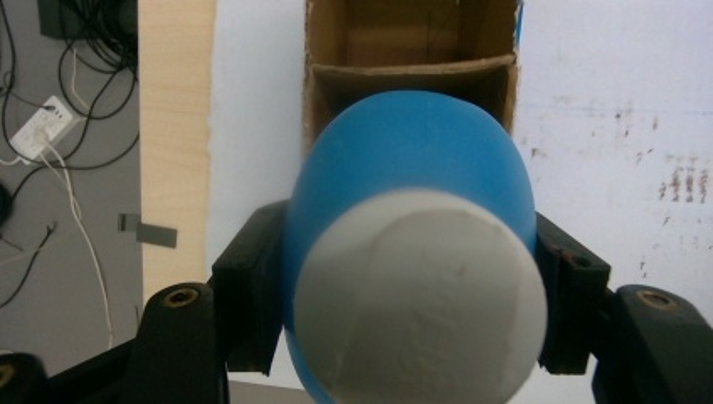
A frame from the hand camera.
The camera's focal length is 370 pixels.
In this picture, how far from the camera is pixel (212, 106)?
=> Roughly 0.329 m
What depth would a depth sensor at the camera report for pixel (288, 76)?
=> Roughly 0.314 m
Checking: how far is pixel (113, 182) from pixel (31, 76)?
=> Roughly 0.381 m
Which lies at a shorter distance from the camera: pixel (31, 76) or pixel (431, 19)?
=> Pixel (431, 19)
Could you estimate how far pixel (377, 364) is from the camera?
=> Roughly 0.061 m
